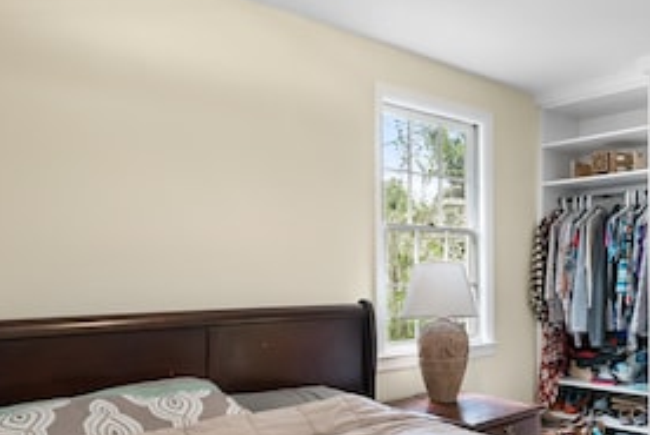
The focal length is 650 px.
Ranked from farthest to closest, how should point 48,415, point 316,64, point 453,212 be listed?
point 453,212 → point 316,64 → point 48,415

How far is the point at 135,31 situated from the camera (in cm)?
259

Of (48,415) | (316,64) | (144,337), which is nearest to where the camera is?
(48,415)

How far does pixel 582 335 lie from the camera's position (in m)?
3.71

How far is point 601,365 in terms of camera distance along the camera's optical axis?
368cm

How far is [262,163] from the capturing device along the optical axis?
284 cm

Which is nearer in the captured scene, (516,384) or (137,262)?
(137,262)

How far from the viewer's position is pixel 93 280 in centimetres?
239

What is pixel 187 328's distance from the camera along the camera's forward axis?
2.47 m

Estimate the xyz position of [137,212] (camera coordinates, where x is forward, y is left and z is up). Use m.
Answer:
(2.51, 0.65, -0.01)

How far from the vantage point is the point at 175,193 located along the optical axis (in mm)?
2602

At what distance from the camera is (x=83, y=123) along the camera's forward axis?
2.45 meters

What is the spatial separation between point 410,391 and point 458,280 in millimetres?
659

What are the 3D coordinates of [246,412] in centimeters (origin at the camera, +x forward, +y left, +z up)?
(206, 24, -63)

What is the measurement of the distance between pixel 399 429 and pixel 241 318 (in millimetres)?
799

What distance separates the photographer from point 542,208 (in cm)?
392

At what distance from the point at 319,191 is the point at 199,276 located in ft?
2.25

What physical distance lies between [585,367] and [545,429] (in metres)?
0.63

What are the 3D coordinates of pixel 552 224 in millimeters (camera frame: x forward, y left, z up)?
(3797, -1385, -48)

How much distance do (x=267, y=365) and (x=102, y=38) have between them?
1.31 metres

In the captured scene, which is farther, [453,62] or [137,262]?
[453,62]

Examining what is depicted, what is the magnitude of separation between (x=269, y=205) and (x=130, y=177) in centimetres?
57

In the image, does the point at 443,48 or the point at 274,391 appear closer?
the point at 274,391
